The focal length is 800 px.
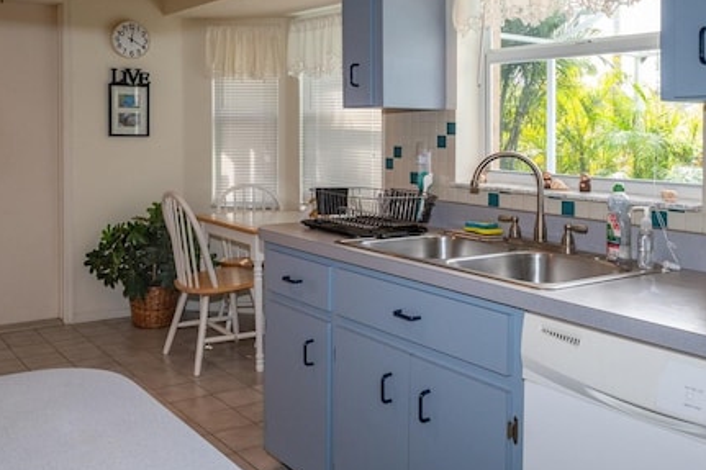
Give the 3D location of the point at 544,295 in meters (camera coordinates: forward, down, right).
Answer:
(1.83, 0.14, 0.43)

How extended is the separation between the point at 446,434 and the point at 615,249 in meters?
0.72

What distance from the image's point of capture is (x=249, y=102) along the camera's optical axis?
539 cm

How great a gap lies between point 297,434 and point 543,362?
1.21 metres

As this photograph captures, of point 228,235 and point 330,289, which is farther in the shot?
point 228,235

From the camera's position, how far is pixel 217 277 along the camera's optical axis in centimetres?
440

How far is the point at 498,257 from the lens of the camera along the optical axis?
2492mm

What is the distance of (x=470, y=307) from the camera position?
203 cm

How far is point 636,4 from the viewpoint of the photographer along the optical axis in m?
2.53

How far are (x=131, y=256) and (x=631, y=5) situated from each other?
337 centimetres

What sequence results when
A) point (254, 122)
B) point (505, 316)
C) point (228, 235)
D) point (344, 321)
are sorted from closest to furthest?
point (505, 316), point (344, 321), point (228, 235), point (254, 122)

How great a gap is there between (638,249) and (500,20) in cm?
101

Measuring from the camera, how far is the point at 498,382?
6.44 ft

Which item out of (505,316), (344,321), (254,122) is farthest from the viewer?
(254,122)

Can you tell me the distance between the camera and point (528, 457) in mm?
1895

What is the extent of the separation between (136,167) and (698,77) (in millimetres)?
4118

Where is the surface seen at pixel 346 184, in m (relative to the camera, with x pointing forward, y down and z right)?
(4.98, -0.32, -0.04)

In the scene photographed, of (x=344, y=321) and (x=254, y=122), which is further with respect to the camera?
(x=254, y=122)

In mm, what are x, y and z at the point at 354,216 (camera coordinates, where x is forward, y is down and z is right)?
(3089, -70, 5)

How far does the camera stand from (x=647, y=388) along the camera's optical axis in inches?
62.7

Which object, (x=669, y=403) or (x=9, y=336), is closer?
(x=669, y=403)

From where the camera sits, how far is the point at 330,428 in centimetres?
261

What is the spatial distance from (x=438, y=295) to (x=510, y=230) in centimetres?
69
